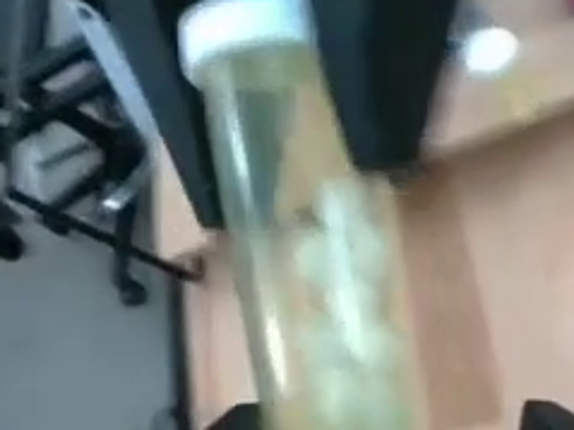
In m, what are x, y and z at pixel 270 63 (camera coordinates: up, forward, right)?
(0.019, 0.099, -0.002)

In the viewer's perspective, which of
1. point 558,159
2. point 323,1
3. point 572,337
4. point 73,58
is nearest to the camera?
point 323,1

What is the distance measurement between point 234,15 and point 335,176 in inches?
0.92

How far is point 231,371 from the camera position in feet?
1.864

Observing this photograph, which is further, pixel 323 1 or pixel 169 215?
pixel 169 215

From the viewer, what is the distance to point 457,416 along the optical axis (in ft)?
1.501

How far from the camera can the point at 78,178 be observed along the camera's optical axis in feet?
6.431

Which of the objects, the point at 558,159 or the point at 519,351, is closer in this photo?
the point at 519,351

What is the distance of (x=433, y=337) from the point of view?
0.487 metres

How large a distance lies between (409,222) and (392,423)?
0.443 meters

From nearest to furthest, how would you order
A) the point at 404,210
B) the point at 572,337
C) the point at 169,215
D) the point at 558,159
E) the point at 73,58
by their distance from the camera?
the point at 572,337 → the point at 558,159 → the point at 404,210 → the point at 169,215 → the point at 73,58

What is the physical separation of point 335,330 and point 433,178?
0.451 metres

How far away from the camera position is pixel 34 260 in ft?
6.936

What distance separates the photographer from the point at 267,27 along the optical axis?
0.324ft

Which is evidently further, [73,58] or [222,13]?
[73,58]

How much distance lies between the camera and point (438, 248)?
0.510 metres

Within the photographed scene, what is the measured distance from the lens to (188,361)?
23.42 inches

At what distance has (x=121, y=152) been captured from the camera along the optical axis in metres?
1.873

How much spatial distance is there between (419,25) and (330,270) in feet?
0.101

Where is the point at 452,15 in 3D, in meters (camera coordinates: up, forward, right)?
(0.024, 0.098, 0.021)

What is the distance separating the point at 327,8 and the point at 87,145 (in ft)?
6.510

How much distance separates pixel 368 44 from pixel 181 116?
0.104ft

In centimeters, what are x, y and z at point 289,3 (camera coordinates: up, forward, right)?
(2.6, 10.0, 0.0)
